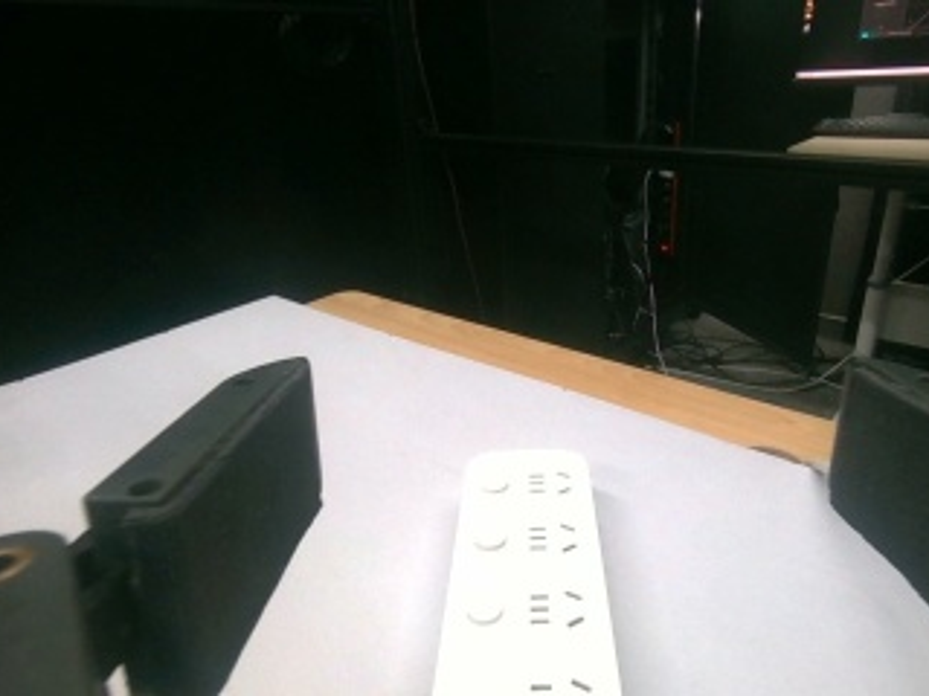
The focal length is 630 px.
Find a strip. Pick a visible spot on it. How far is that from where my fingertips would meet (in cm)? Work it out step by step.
Where the fingertips would meet: pixel (557, 384), depth ~ 11.2 cm
Strip: pixel (518, 595), depth ~ 26.6 cm
Ahead = object depth - fingertip depth = 26.6 - 11.2 = 15.4 cm
Right of the fingertips ~ -0.4 cm
Down from the fingertips ~ 9.8 cm
Distance = sqrt(ahead**2 + right**2 + down**2) = sqrt(15.4**2 + (-0.4)**2 + 9.8**2) = 18.3 cm
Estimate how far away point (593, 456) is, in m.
0.412
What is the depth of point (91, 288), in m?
0.972
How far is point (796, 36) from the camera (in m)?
1.457
